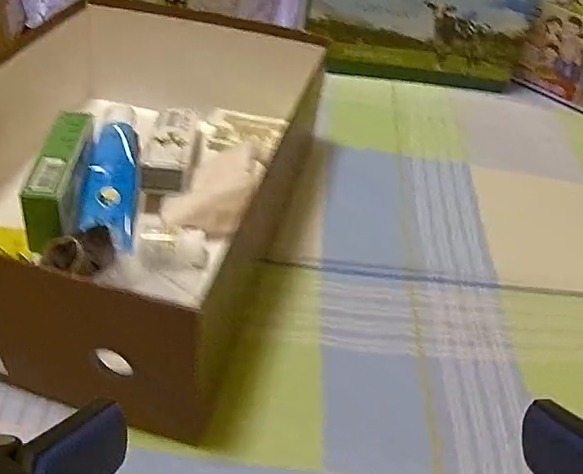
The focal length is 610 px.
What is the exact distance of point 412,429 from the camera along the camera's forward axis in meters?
0.35

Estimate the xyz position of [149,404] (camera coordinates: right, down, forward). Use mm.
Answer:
(-75, 86, 301)

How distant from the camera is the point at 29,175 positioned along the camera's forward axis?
39.6 centimetres

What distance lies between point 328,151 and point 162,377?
0.33 meters

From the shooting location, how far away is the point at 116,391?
302 millimetres

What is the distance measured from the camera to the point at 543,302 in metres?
0.45

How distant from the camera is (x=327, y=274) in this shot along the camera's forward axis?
0.44 meters

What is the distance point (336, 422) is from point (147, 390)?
117mm

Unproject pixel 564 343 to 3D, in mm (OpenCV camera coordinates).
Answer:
(203, 79, 416)

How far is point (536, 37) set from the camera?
2.301 ft

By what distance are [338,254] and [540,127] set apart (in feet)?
1.18

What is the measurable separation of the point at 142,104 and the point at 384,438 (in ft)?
1.29

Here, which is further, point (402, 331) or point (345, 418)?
point (402, 331)

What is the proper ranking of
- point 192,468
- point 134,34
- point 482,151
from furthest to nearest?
point 482,151 → point 134,34 → point 192,468

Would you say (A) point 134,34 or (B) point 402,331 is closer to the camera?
(B) point 402,331

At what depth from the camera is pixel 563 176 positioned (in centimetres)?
59.2

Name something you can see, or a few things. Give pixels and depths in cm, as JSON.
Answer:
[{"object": "blue tube", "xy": [113, 180], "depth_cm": 45.4}, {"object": "green carton", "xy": [56, 176], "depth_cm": 39.9}, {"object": "checked tablecloth", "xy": [465, 261], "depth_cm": 47.4}, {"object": "brown shoe box", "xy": [146, 359], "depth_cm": 27.7}]

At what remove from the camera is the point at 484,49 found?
67.4 centimetres
